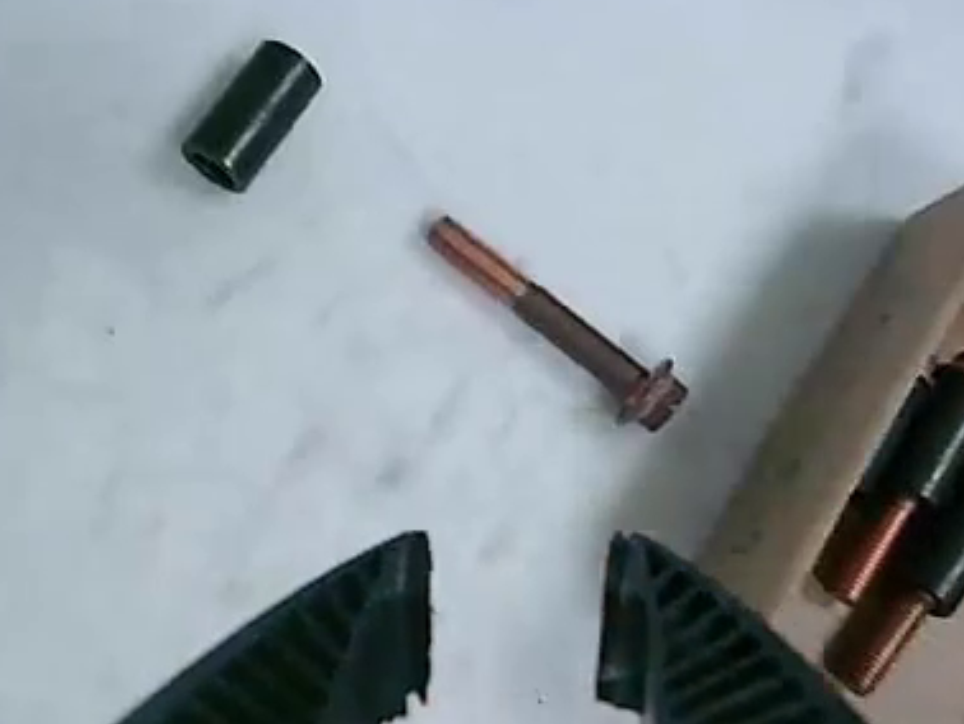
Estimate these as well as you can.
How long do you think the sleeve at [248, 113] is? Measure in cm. 3.7
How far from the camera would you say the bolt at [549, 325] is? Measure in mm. 284
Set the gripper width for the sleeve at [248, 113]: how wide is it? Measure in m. 0.017
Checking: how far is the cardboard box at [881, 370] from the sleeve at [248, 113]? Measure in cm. 15.8
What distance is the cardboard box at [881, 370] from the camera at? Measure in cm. 26.5
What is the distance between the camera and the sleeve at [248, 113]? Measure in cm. 26.9
